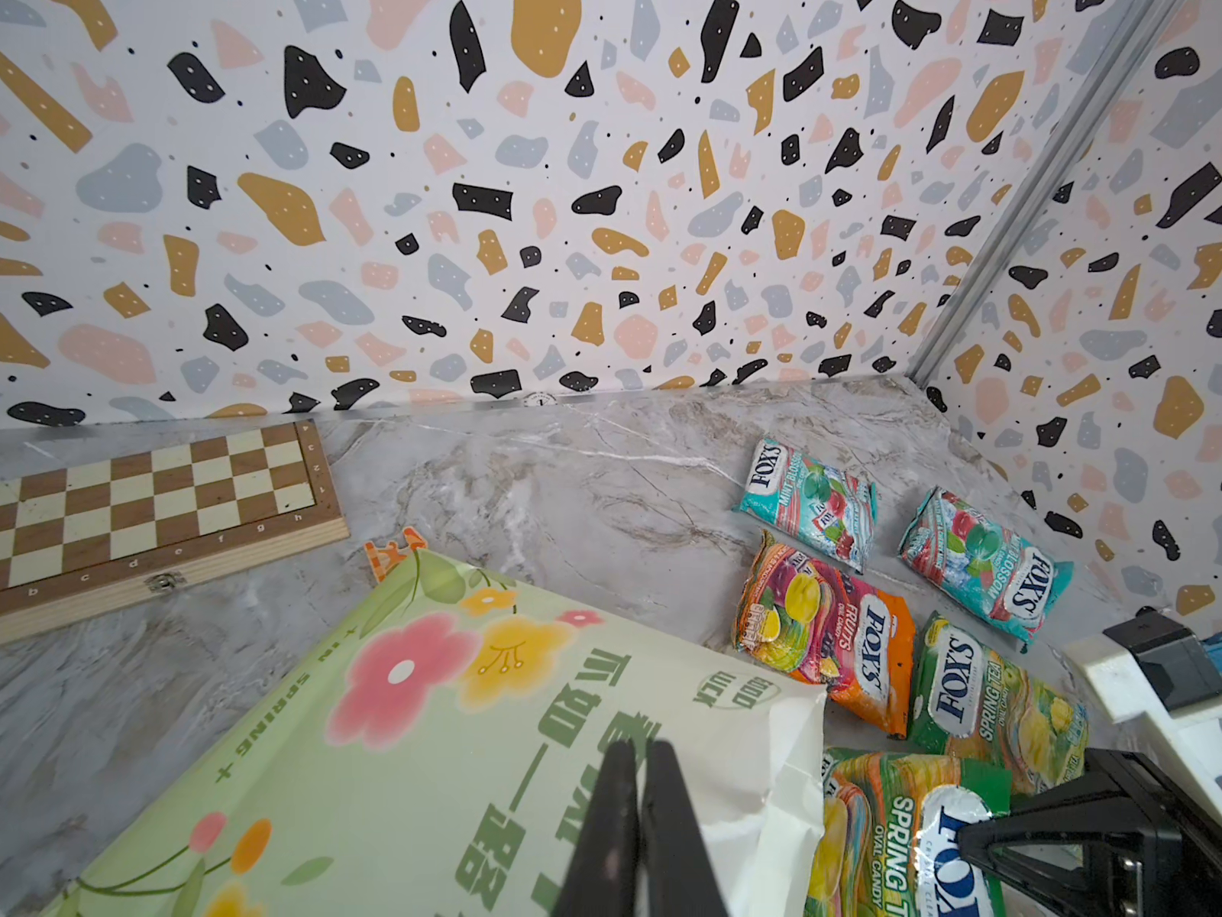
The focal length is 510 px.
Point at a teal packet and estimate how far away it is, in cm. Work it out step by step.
Location: (802, 494)
Edges: (748, 476), (872, 530)
Apparent size = √((872 − 748)² + (530 − 476)²) = 135 px
Actual size ≈ 14.2 cm
Distance = focal length × actual size / apparent size = 510 × 14.2 / 135 = 53.6 cm
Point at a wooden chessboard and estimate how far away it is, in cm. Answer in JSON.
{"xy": [48, 549], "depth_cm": 36.4}
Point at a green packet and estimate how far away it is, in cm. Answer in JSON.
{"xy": [985, 714], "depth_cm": 41.9}
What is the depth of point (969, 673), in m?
0.44
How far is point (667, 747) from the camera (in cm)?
9.2
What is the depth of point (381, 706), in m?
0.19
